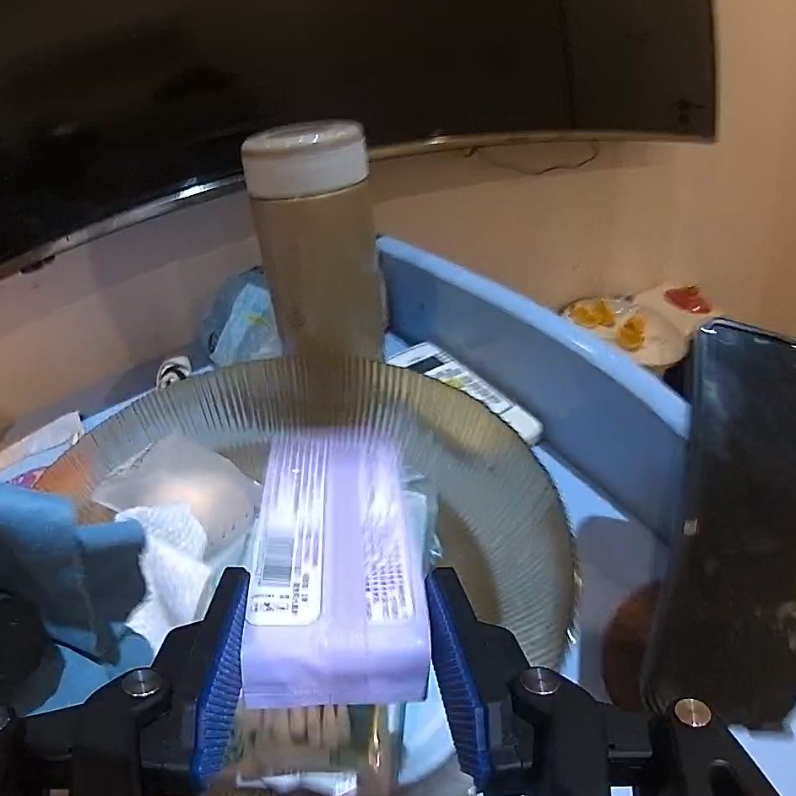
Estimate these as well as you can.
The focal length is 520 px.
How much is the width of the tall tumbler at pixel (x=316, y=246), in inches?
Approximately 2.7 inches.
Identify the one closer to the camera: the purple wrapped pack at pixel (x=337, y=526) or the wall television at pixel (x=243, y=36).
The purple wrapped pack is nearer the lens.
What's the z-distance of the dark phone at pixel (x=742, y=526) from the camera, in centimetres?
Approximately 15.8 centimetres.
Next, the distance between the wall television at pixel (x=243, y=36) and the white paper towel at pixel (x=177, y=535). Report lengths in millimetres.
Around 324 millimetres, point to point.
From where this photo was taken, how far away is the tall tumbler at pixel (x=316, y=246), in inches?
11.0 inches.
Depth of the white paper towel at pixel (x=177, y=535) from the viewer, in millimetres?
217 millimetres, roughly.
